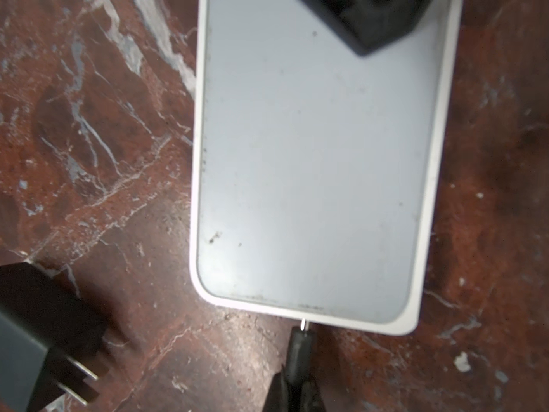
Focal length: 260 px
Prompt: Need to align with the plug at (x=21, y=331): what's my horizontal and vertical correction? Round it.
Response: left: 10 cm / up: 1 cm

Prompt: How far does the hand need to go straight ahead to be even with the plug at (x=21, y=331)? Round it.
Response: around 1 cm

